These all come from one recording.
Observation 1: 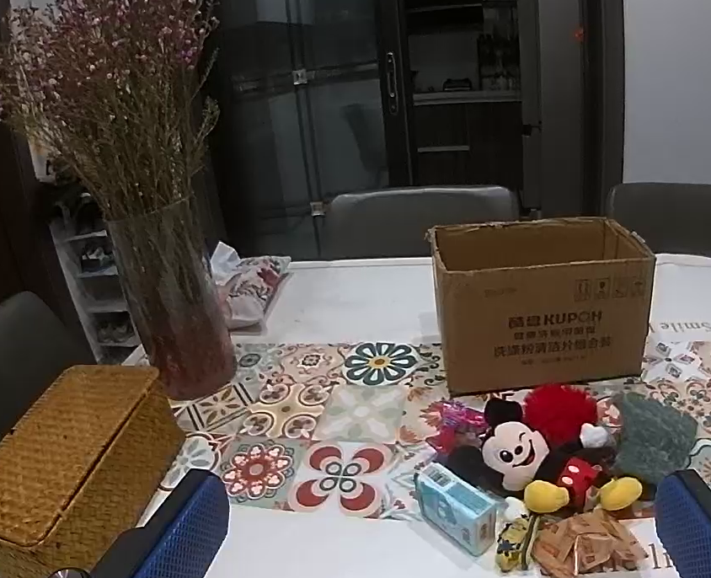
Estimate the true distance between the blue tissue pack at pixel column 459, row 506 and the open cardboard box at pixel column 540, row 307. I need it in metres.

approximately 0.237 meters

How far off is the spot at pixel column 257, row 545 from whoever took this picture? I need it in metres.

approximately 0.420 meters

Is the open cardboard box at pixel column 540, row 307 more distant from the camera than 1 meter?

no

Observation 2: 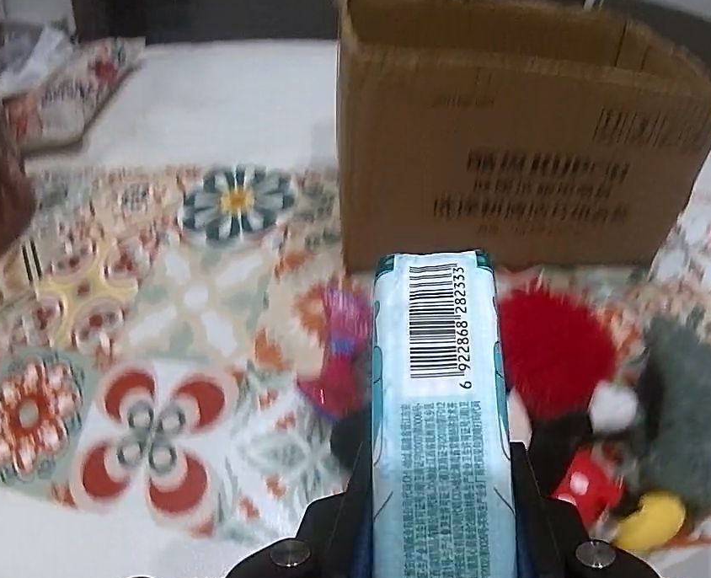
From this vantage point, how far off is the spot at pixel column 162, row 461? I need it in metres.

approximately 0.258 meters

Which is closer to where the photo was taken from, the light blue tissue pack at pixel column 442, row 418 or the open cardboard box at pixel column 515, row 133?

the light blue tissue pack

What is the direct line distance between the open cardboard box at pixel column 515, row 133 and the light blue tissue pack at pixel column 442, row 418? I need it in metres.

approximately 0.216 meters

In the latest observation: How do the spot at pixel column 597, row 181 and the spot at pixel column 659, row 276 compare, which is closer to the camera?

the spot at pixel column 597, row 181

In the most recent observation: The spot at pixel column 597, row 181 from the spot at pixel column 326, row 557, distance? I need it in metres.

approximately 0.283 meters

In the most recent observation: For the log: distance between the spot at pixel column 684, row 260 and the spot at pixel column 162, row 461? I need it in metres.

approximately 0.407 meters

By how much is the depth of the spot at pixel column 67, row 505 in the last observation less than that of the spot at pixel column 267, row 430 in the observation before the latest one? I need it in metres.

0.333 meters

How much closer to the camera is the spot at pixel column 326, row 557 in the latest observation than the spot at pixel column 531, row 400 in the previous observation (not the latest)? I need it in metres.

0.389 meters

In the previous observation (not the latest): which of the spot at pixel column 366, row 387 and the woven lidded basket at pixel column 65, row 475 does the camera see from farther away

the spot at pixel column 366, row 387

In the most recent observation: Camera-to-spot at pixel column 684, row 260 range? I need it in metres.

approximately 0.363 meters

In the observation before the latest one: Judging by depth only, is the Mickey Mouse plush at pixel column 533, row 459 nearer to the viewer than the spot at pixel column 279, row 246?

yes

